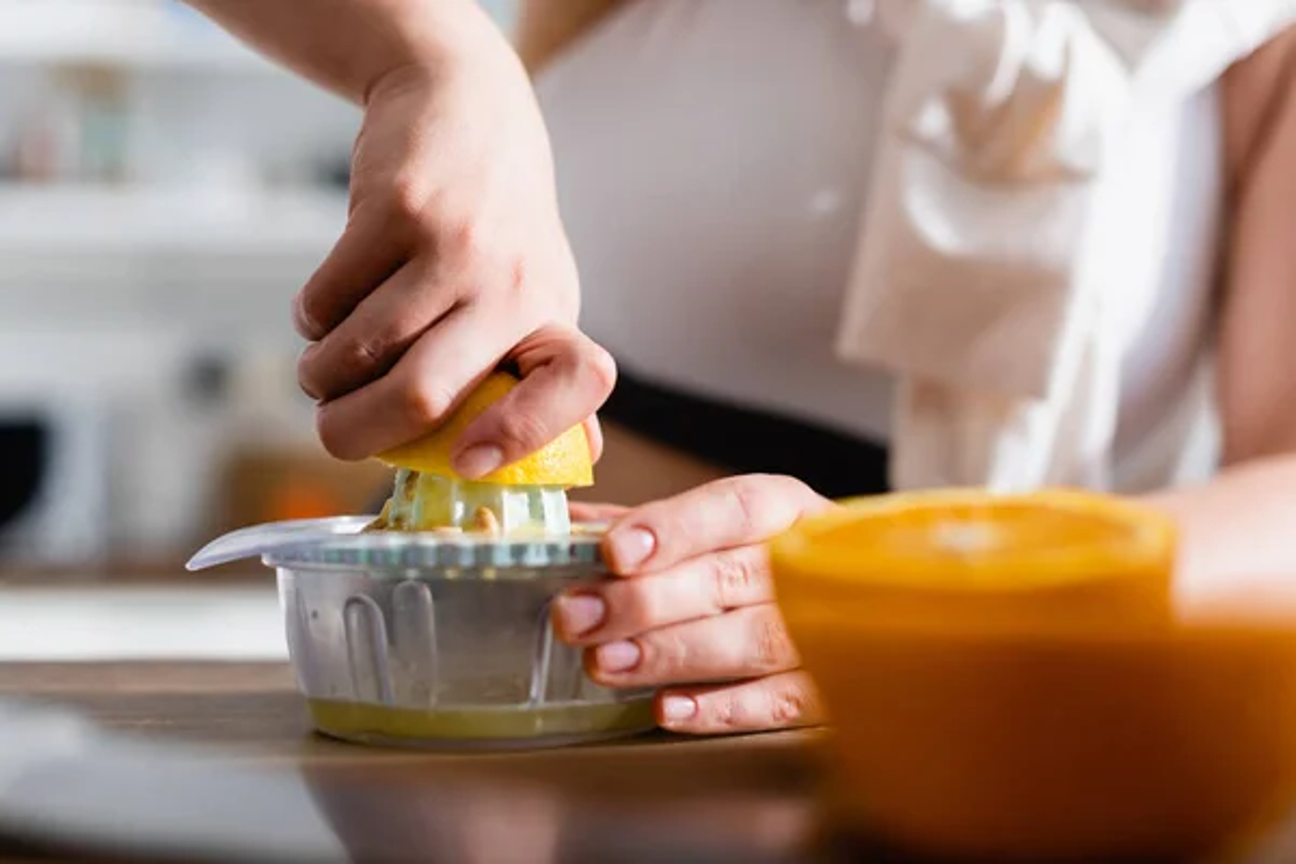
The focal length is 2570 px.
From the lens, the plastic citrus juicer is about 66.5 cm away.
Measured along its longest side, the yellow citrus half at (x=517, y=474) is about 5.9 cm.
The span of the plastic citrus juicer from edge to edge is 12.4 cm.
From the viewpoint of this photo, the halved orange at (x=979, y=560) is 52.9 cm away.
